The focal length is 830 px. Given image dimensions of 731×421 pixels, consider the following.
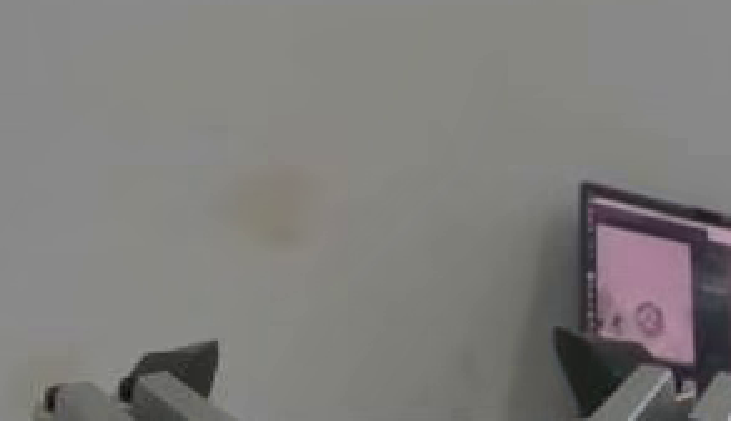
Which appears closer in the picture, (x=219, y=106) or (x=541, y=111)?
(x=219, y=106)

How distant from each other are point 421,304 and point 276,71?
249mm

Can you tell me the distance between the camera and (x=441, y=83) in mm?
767

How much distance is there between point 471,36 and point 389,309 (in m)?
0.267

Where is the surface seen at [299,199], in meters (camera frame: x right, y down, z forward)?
(-0.059, -0.011, 0.728)

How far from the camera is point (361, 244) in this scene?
2.452 feet

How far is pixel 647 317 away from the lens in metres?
0.768

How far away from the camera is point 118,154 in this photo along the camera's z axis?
0.680 meters

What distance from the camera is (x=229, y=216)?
0.709 meters

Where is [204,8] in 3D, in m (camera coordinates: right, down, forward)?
(-0.139, -0.173, 0.698)

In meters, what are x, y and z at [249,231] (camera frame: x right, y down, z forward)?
(-0.101, 0.017, 0.715)

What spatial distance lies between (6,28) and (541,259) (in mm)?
521

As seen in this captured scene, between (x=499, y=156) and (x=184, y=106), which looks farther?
(x=499, y=156)

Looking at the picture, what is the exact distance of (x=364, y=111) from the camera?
2.443ft

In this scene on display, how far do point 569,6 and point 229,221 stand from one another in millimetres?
394

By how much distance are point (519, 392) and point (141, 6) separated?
1.610 ft

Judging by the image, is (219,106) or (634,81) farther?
(634,81)

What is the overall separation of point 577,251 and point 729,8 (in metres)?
0.313

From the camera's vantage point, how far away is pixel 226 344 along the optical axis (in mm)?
710

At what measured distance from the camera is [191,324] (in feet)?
2.302

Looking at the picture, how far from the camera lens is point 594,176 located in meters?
0.819
